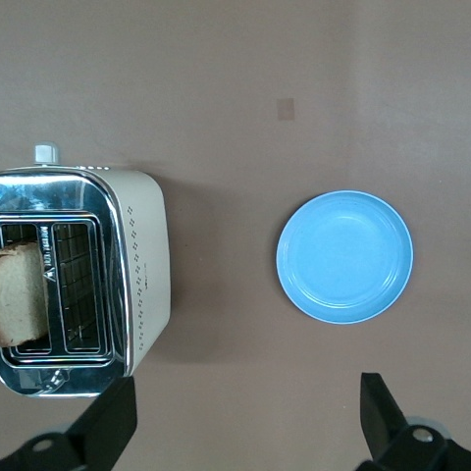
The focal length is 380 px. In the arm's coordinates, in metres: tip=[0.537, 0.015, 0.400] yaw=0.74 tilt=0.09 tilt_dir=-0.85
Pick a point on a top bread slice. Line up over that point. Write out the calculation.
Top bread slice: pixel (7, 287)
Where the gripper would land: (268, 231)
Gap right in the image ~ -0.250 m
Gap up in the image ~ -0.016 m
Image right, in the arm's axes = (cos(yaw), sin(yaw)) = (cos(0.74), sin(0.74)) = (0.738, 0.674)
Image up, in the arm's axes = (-sin(yaw), cos(yaw)) = (-0.674, 0.738)
Move = gap right * image right + gap up * image up = -0.250 * (0.738, 0.674) + (-0.016) * (-0.674, 0.738) = (-0.174, -0.180) m
Goal = tip + move = (0.537, 0.015) + (-0.174, -0.180) = (0.363, -0.165) m
Distance to move = sqrt((-0.174)**2 + (-0.180)**2) = 0.250 m
Lined up before moving (within 0.02 m)? 0.250 >= 0.02, so no
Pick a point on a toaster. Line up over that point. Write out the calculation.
Toaster: pixel (96, 221)
Where the gripper would land: (268, 231)
Gap right in the image ~ -0.167 m
Gap up in the image ~ 0.044 m
Image right, in the arm's axes = (cos(yaw), sin(yaw)) = (cos(0.74), sin(0.74)) = (0.738, 0.674)
Image up, in the arm's axes = (-sin(yaw), cos(yaw)) = (-0.674, 0.738)
Move = gap right * image right + gap up * image up = -0.167 * (0.738, 0.674) + 0.044 * (-0.674, 0.738) = (-0.153, -0.080) m
Goal = tip + move = (0.537, 0.015) + (-0.153, -0.080) = (0.384, -0.065) m
Distance to move = sqrt((-0.153)**2 + (-0.080)**2) = 0.173 m
Lined up before moving (within 0.02 m)? 0.173 >= 0.02, so no
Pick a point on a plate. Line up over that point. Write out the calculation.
Plate: pixel (344, 254)
Where the gripper would land: (268, 231)
Gap right in the image ~ 0.113 m
Gap up in the image ~ -0.035 m
Image right, in the arm's axes = (cos(yaw), sin(yaw)) = (cos(0.74), sin(0.74)) = (0.738, 0.674)
Image up, in the arm's axes = (-sin(yaw), cos(yaw)) = (-0.674, 0.738)
Move = gap right * image right + gap up * image up = 0.113 * (0.738, 0.674) + (-0.035) * (-0.674, 0.738) = (0.107, 0.050) m
Goal = tip + move = (0.537, 0.015) + (0.107, 0.050) = (0.644, 0.065) m
Distance to move = sqrt(0.107**2 + 0.050**2) = 0.118 m
Lined up before moving (within 0.02 m)? 0.118 >= 0.02, so no
